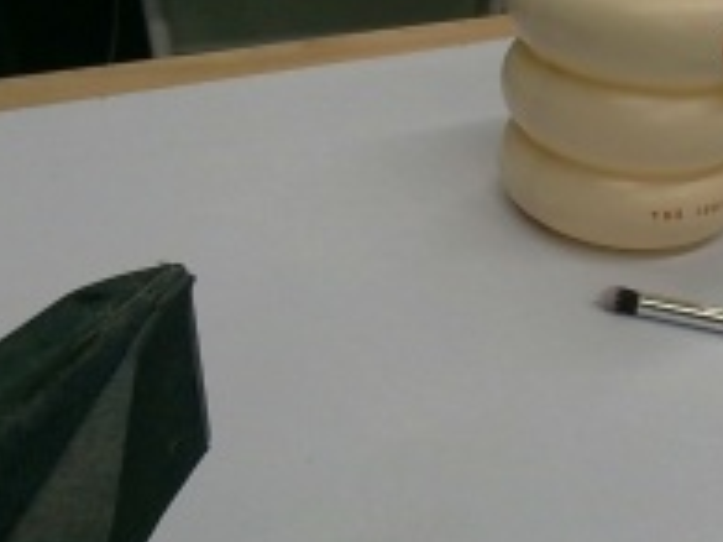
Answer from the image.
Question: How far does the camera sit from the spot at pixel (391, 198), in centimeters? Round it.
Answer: 33cm

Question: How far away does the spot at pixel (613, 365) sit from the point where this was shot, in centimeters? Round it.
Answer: 24cm

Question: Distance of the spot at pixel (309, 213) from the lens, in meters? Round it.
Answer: 0.33m

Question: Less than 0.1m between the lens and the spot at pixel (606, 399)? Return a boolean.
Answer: false

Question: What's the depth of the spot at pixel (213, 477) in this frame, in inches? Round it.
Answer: 9in

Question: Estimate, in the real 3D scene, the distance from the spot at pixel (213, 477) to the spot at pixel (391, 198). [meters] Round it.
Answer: 0.15m

